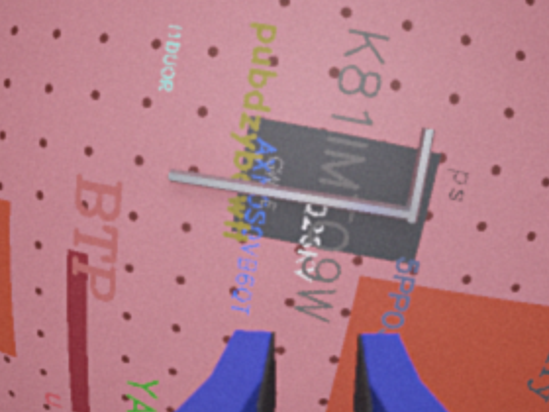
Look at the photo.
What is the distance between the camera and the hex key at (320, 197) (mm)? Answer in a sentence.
Looking through the camera, the hex key at (320, 197) is about 159 millimeters away.

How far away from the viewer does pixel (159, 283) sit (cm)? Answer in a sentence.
From where the picture was taken, pixel (159, 283) is about 17.7 centimeters away.

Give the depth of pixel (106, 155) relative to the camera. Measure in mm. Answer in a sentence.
Pixel (106, 155) appears at a camera distance of 168 millimeters.

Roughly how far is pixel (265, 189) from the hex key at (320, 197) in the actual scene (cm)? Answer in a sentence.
As the crow flies, pixel (265, 189) to the hex key at (320, 197) is 1.8 centimeters.

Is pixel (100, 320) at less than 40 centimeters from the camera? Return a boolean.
True

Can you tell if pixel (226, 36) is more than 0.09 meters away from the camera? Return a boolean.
True

